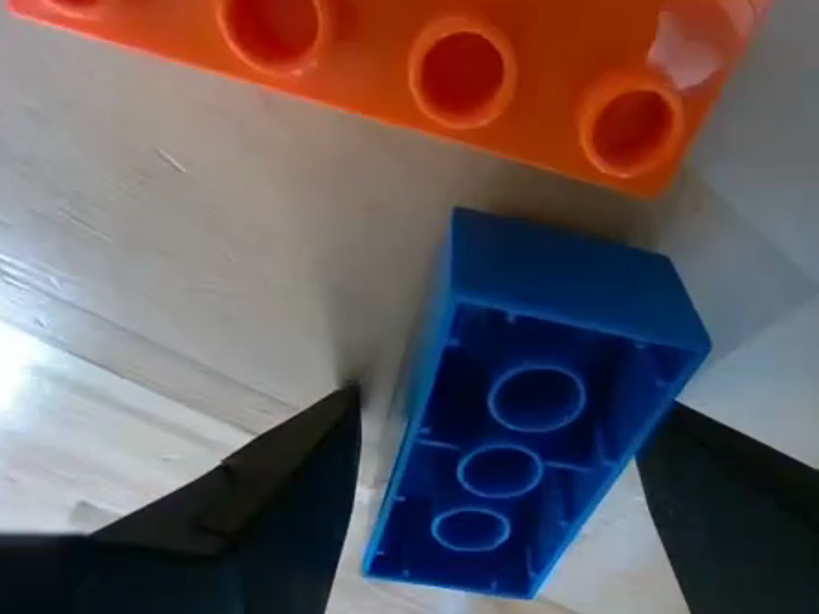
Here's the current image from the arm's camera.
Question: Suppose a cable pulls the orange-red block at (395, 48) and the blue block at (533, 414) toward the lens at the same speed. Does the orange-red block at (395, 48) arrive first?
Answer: Yes.

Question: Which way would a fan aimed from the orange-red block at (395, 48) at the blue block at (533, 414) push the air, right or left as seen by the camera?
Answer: Right.

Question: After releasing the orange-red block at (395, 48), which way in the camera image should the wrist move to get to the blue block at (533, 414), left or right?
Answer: Right.

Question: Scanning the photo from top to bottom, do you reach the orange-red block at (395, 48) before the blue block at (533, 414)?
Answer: Yes.

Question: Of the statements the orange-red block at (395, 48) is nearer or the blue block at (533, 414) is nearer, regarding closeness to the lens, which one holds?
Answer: The orange-red block is nearer.

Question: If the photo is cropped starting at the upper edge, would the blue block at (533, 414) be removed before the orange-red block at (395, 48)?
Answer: No.

